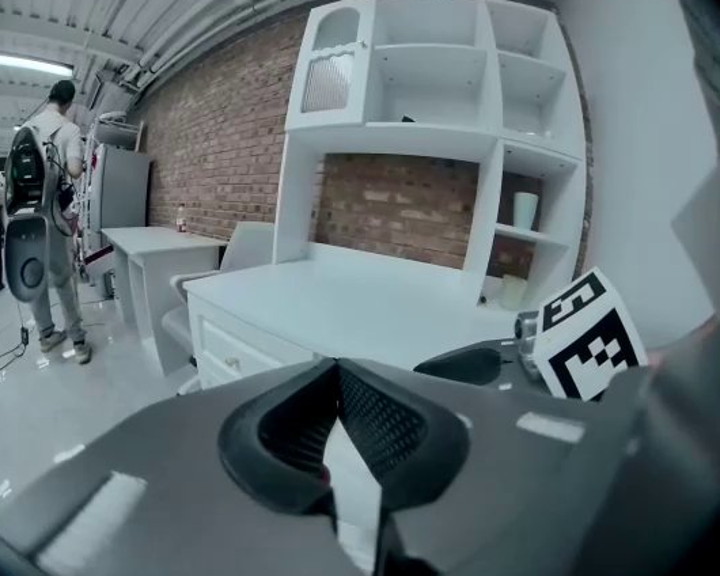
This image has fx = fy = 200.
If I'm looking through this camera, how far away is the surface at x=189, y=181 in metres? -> 1.212 meters.
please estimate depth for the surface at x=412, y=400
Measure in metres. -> 0.071 meters.
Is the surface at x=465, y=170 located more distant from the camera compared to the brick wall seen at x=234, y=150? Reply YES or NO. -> NO.
